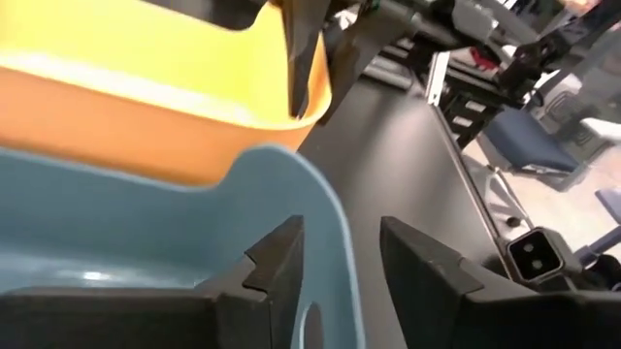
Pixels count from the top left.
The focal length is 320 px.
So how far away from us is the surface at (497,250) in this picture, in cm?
38.5 centimetres

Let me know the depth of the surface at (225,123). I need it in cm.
14.7 centimetres

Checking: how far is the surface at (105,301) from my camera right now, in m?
0.036 metres

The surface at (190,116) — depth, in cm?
14.3 centimetres

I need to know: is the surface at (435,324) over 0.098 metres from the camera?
nope

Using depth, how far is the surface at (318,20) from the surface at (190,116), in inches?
3.4 inches

